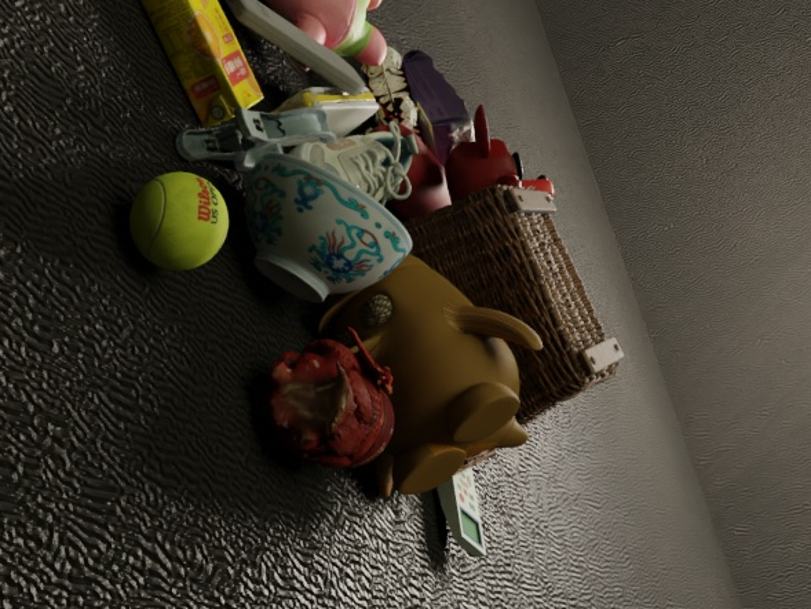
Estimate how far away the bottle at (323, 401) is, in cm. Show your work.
Opposite edges: (354, 333), (353, 468)
True size: about 10.0 cm
Apparent size = sqrt((354 - 353)^2 + (468 - 333)^2) = 135 px
Focal length: about 1260 px
Depth = focal length * true size / apparent size = 1260 * 10.0 / 135 = 93.3 cm
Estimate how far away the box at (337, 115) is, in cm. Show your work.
Opposite edges: (279, 106), (375, 115)
True size: about 9.3 cm
Apparent size = sqrt((375 - 279)^2 + (115 - 106)^2) = 96 px
Depth = focal length * true size / apparent size = 1260 * 9.3 / 96 = 122.1 cm
